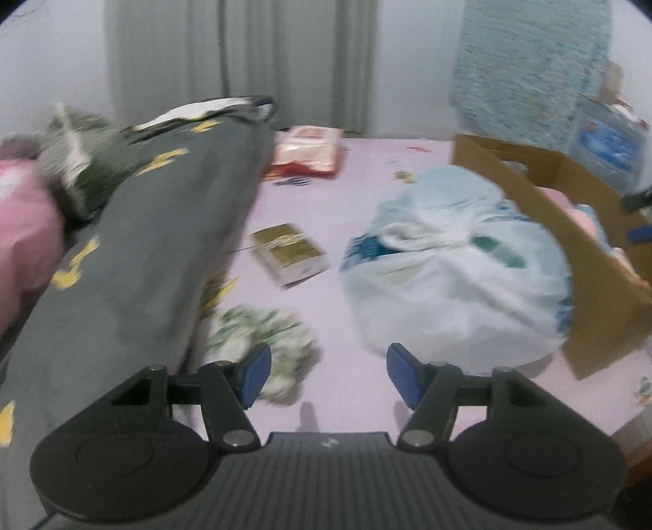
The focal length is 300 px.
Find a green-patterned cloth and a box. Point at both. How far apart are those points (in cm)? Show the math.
Green-patterned cloth: pixel (245, 326), depth: about 21.6 cm
Box: pixel (290, 256), depth: about 29.9 cm
Gap across the image: about 6.2 cm
Depth gap = 29.9 - 21.6 = 8.3 cm
Straight-line distance = sqrt(gap across the image^2 + depth gap^2) = sqrt(6.2^2 + 8.3^2) = 10.4 cm
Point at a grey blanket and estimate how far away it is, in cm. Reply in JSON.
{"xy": [125, 312], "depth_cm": 18.7}
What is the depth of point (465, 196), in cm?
25.6
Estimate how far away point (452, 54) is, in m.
1.51
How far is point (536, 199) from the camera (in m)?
0.26
